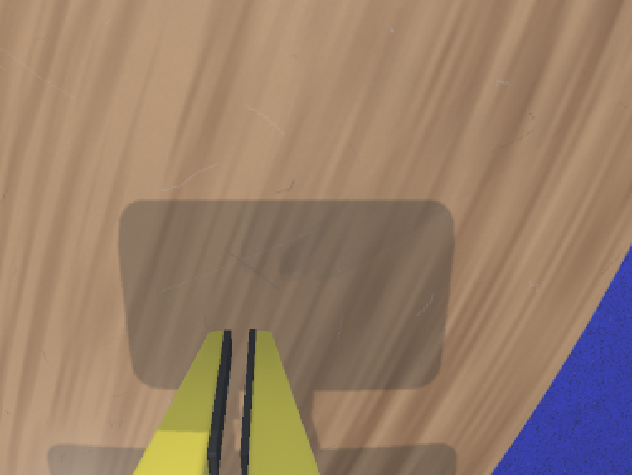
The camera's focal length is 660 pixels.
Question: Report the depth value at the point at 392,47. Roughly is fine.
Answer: ~12 centimetres

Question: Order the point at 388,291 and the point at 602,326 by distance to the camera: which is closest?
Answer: The point at 388,291

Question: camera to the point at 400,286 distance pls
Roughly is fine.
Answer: ~15 centimetres

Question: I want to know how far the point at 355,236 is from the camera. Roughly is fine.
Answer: ~14 centimetres

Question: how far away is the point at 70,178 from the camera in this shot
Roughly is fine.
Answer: ~13 centimetres

